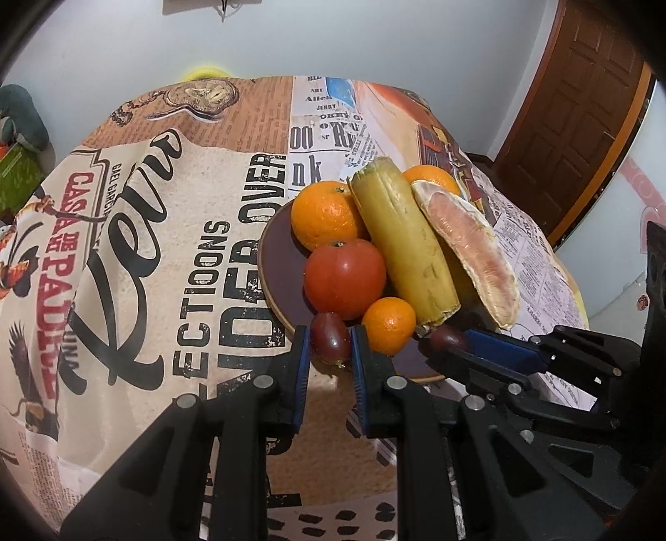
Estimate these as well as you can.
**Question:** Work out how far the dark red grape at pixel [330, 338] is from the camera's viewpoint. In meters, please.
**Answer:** 0.118 meters

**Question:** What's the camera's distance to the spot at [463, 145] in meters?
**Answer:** 1.627 meters

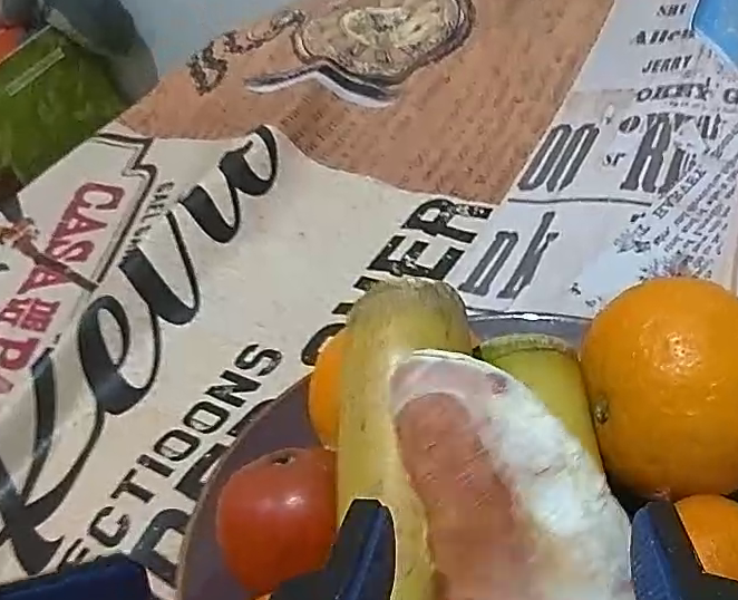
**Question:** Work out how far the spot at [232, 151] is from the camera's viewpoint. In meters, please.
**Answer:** 0.392 meters

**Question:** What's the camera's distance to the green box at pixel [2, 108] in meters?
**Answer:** 1.306 meters

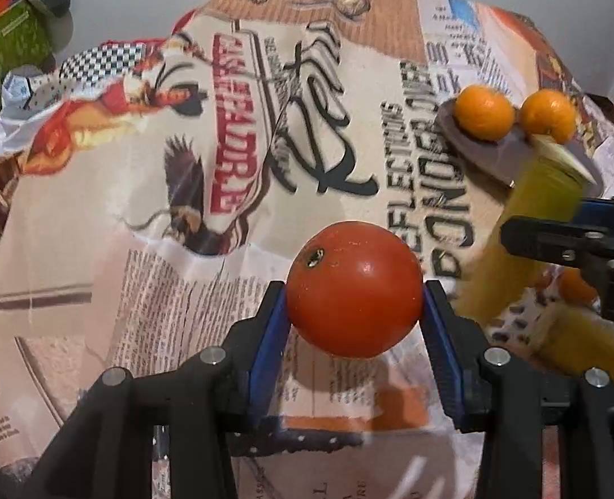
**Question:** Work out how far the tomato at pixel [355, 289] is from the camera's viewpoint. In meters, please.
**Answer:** 0.103 meters

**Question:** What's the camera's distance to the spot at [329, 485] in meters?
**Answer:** 0.147 meters

